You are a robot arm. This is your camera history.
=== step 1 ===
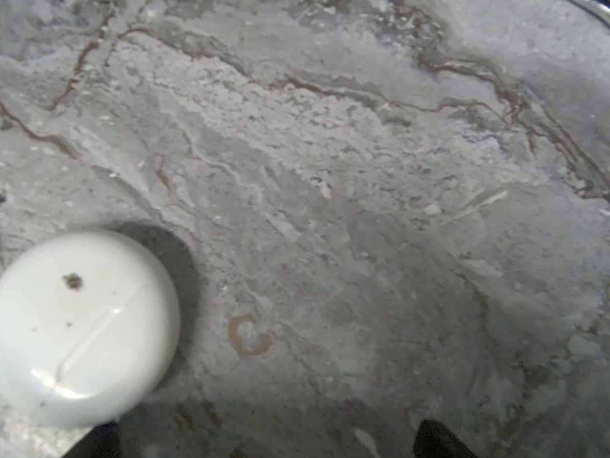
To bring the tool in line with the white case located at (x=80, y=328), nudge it left.
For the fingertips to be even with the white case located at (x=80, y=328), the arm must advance 0.8 centimetres.
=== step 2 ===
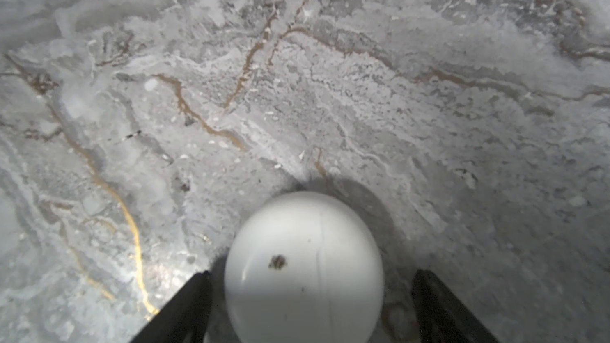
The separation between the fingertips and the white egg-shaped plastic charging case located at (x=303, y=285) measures 1.6 centimetres.
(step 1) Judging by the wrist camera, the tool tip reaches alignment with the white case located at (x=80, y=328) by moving up.
